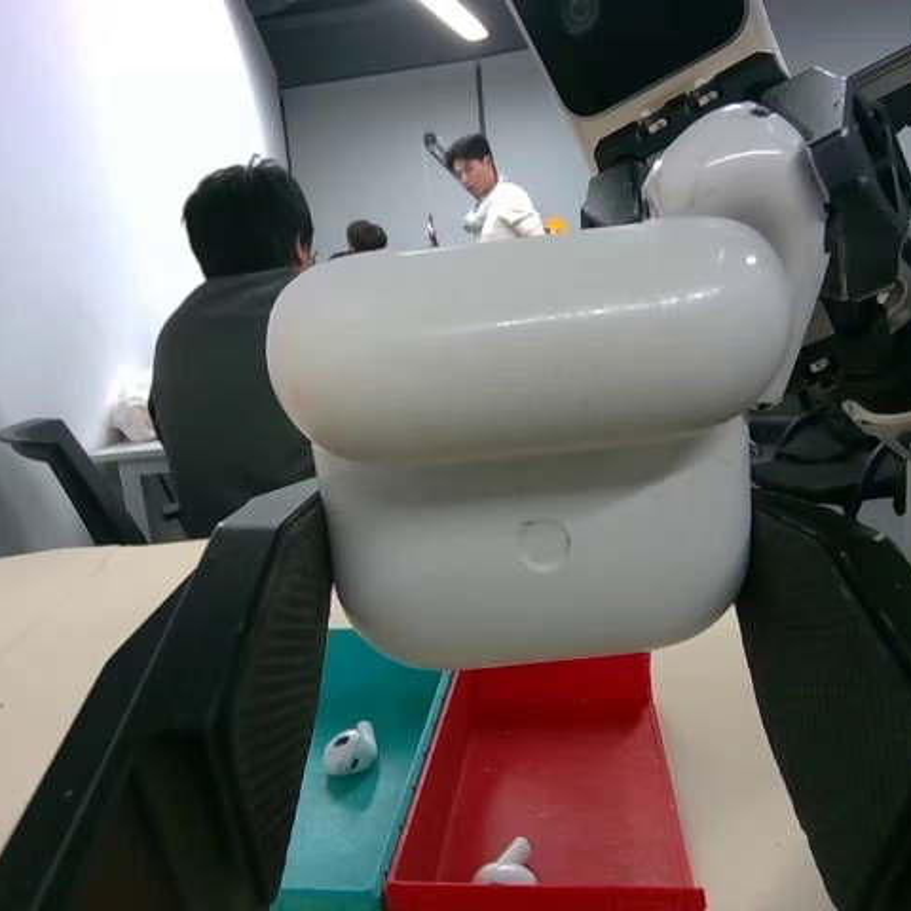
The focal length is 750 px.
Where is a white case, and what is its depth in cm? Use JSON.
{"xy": [539, 456], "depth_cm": 8.3}
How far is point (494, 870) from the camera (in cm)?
22.1
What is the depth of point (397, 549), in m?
0.086
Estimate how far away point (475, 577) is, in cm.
8.6
